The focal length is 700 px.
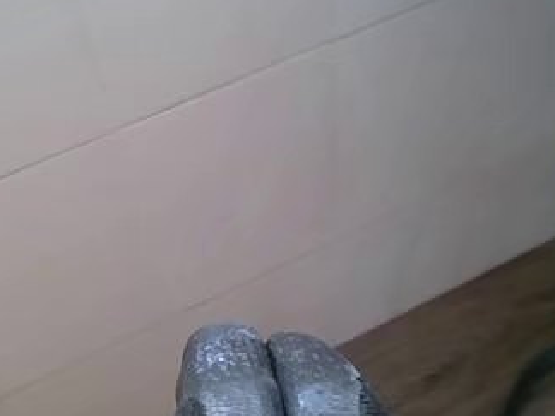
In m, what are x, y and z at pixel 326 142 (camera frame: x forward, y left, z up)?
(0.622, -0.042, 0.056)

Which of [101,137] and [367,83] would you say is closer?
[101,137]

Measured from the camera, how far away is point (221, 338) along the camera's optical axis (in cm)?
8.7

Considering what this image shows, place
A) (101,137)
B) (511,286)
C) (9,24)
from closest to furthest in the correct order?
1. (9,24)
2. (101,137)
3. (511,286)

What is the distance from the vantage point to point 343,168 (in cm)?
65.3

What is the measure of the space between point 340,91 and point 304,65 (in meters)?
0.050

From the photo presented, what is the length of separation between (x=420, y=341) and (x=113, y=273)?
41.8 centimetres

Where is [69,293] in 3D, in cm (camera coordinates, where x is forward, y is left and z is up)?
(59.0, 18.3, -7.5)

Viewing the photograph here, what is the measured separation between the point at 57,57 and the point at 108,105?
5.3 cm

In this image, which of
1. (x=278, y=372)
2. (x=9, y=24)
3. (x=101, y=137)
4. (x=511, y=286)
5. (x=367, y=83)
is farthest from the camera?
(x=511, y=286)

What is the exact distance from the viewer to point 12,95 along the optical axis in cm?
46.0

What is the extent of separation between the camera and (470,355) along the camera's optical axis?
0.832m

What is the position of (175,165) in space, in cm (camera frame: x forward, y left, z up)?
(55.8, 8.2, 3.4)

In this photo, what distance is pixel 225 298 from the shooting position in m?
0.692

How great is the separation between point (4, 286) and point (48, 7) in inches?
9.32

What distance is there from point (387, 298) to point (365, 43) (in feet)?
1.233

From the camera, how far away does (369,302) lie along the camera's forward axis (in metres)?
0.839

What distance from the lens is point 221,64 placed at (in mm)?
521

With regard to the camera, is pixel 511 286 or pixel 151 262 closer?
pixel 151 262

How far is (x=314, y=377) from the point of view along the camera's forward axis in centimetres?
7.3

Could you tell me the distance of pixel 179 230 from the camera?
60.4 cm

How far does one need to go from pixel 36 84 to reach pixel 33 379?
310 mm
